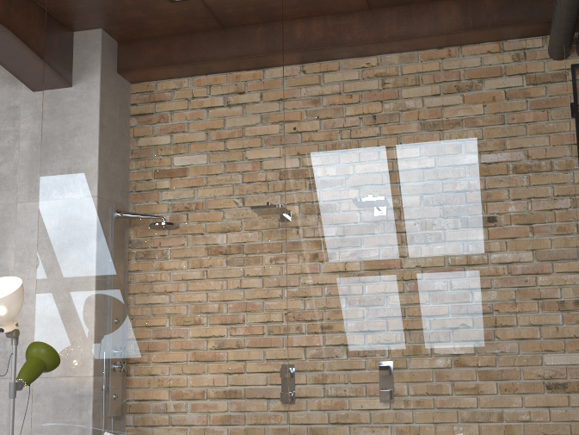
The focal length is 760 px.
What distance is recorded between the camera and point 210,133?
409 centimetres

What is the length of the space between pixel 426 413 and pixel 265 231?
1203mm

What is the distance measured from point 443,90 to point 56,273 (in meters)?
2.26

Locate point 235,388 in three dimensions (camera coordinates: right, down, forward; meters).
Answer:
(-0.27, 0.85, 3.78)

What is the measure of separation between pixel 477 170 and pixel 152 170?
1.71 metres

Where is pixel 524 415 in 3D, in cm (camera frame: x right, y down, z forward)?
(107, 90, 339)

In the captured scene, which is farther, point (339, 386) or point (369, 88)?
point (369, 88)

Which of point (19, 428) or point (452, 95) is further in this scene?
point (19, 428)

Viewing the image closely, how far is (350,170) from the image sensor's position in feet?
12.6

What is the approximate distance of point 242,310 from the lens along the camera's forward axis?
3851mm

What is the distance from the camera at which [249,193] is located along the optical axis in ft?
13.0

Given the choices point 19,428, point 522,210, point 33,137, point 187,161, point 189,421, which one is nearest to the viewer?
point 522,210

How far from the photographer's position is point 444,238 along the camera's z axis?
3.65 m

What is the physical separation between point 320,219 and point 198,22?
4.30 ft

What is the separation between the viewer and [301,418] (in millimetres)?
3664

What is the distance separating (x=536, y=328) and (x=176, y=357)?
70.1 inches

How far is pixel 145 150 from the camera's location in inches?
164

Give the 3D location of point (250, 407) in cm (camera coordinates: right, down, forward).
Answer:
(-19, 94, 374)

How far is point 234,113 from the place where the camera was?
161 inches

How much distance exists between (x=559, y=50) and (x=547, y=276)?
1105 millimetres

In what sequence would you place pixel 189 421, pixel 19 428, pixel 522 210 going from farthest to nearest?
1. pixel 19 428
2. pixel 189 421
3. pixel 522 210

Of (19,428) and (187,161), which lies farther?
(19,428)

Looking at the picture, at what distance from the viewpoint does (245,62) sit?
13.5 ft
